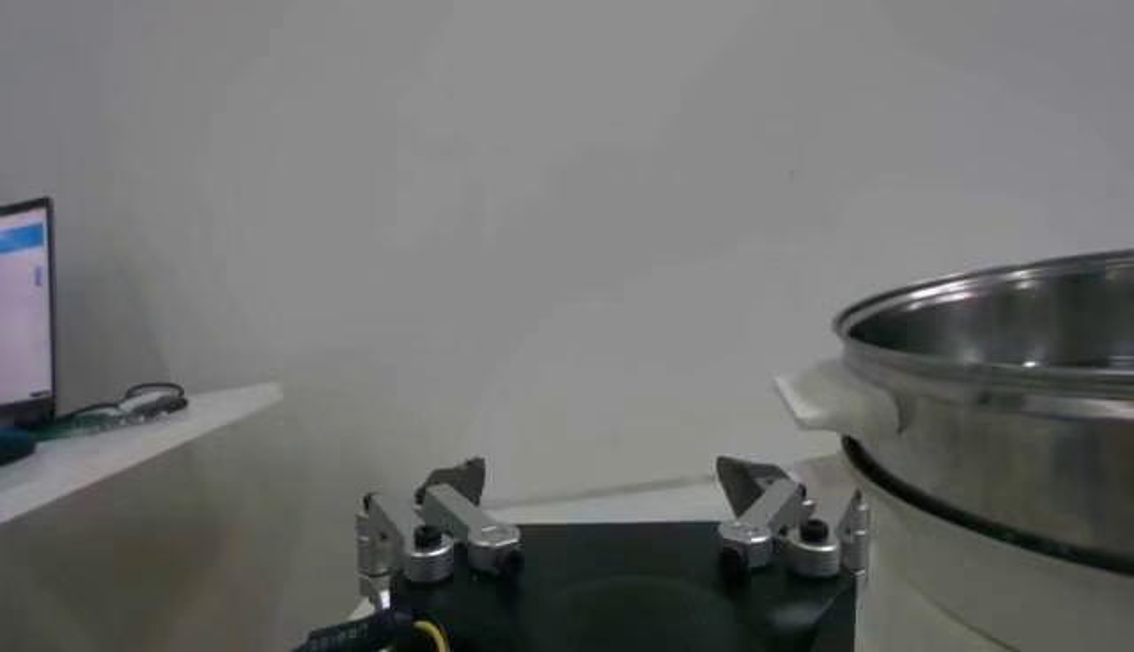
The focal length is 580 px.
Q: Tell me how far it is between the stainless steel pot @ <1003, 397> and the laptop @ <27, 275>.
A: about 0.901 m
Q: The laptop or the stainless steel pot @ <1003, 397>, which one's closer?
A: the stainless steel pot
